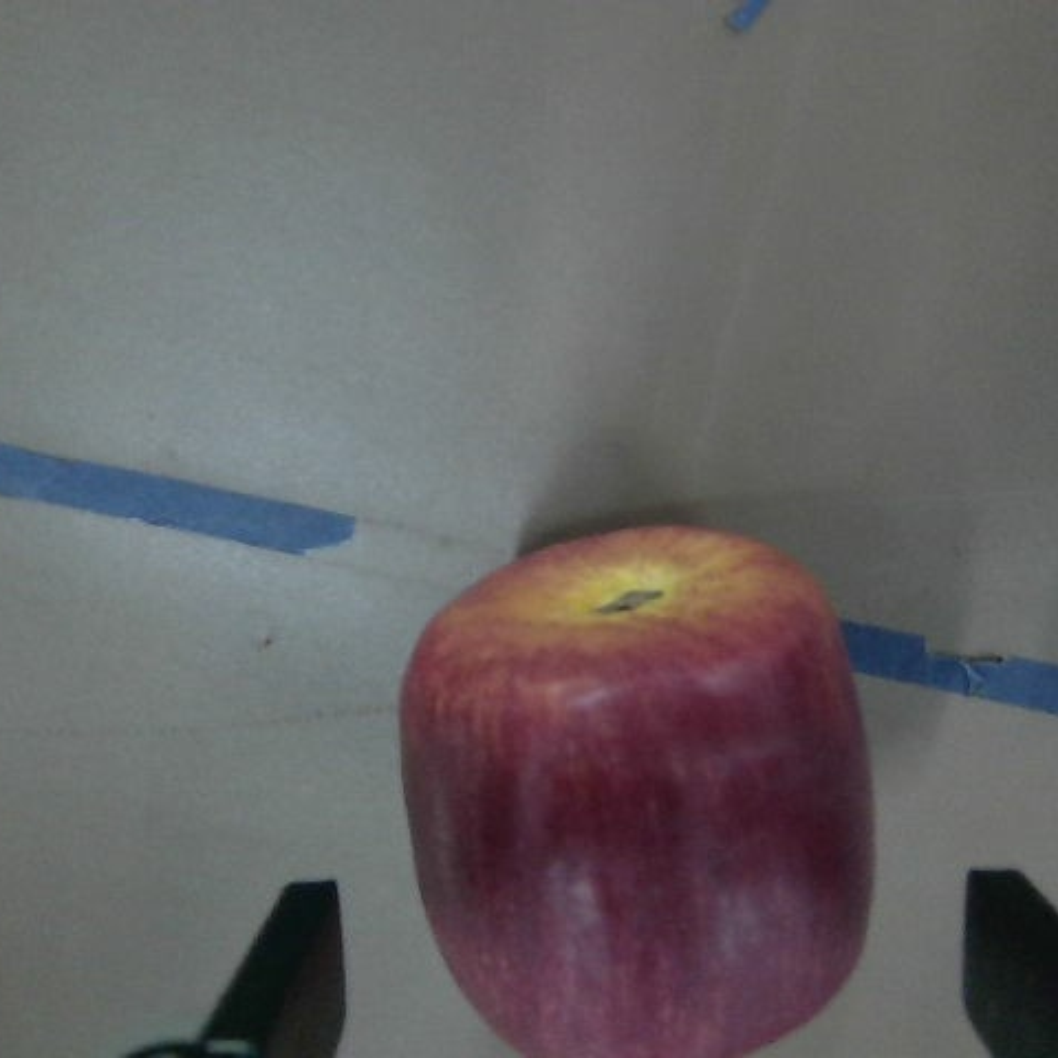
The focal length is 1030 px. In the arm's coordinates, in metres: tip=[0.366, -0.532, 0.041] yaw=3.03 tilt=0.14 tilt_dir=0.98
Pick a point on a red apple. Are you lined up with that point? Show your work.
Red apple: at (638, 765)
Spot straight below the gripper: (646, 898)
Error right in the image ≈ -0.001 m
Error up in the image ≈ 0.035 m
Image right, in the arm's axes = (cos(yaw), sin(yaw)) = (cos(3.03), sin(3.03)) = (-0.994, 0.111)
Image up, in the arm's axes = (-sin(yaw), cos(yaw)) = (-0.111, -0.994)
Move = error right · image right + error up · image up = -0.001 · (-0.994, 0.111) + 0.035 · (-0.111, -0.994) = (-0.003, -0.035) m
New position = tip + move = (0.366, -0.532) + (-0.003, -0.035) = (0.363, -0.567) m
Distance to move = √((-0.003)² + (-0.035)²) = 0.035 m
Lined up (within 0.02 m)? 0.035 ≥ 0.02, so no
